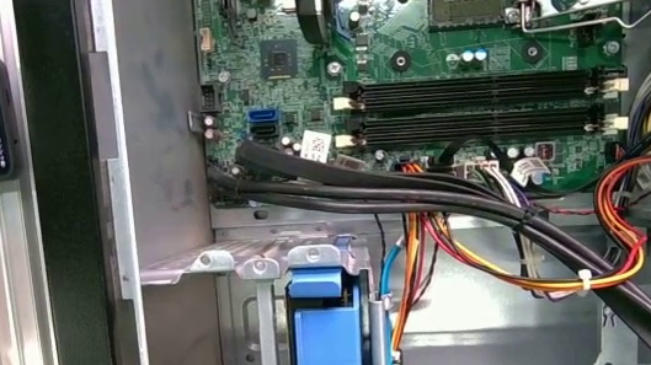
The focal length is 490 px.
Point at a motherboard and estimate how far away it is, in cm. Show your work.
Position in the image: (361, 62)
Edges: (199, 72), (622, 72)
Apparent span = 622 - 199 = 423 px
Actual span ≈ 24.3 cm
Depth = focal length · actual span / apparent span = 490 · 24.3 / 423 = 28.1 cm
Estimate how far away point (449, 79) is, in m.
0.28
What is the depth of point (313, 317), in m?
0.16
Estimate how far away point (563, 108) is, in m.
0.28
